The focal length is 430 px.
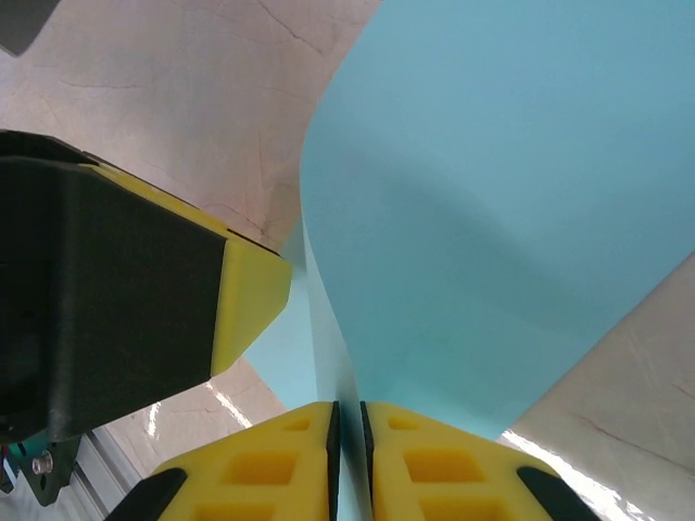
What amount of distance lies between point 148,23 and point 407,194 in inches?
6.47

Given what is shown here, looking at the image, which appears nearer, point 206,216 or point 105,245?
point 105,245

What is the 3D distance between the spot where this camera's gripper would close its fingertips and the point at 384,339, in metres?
0.045

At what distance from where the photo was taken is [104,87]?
226mm

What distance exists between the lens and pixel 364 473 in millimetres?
86

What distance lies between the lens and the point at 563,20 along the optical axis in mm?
106

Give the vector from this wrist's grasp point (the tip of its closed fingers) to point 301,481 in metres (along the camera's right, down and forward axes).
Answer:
(-0.007, -0.004, -0.034)

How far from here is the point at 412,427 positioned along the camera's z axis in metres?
0.076

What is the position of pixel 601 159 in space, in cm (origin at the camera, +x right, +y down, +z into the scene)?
(6.2, -2.5, 10.2)

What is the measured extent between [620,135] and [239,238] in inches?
4.00

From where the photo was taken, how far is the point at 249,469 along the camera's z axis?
0.069 meters

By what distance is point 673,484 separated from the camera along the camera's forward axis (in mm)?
96

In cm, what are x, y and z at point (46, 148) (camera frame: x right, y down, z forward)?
(-7.8, -3.0, 11.1)

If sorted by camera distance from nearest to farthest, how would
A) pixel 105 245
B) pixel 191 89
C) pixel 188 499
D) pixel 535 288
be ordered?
1. pixel 188 499
2. pixel 105 245
3. pixel 535 288
4. pixel 191 89

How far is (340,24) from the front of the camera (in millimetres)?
142

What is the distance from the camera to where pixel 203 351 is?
10.5cm

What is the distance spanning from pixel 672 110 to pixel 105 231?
4.93 inches

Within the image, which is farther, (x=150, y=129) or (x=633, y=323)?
(x=150, y=129)

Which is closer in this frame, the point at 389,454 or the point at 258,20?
the point at 389,454

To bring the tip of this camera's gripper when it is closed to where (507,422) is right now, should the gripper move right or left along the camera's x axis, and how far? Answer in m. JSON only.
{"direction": "right", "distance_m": 0.044}

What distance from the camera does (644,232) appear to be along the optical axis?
9.8cm

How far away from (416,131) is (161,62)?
0.139 metres

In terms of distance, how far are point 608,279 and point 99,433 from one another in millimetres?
265

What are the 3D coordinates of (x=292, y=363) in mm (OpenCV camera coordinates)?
(-18, 38, 159)

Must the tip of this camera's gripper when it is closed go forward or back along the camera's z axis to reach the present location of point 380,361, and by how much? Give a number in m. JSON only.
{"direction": "forward", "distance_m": 0.043}

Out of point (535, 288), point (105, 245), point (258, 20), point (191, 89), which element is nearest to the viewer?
point (105, 245)
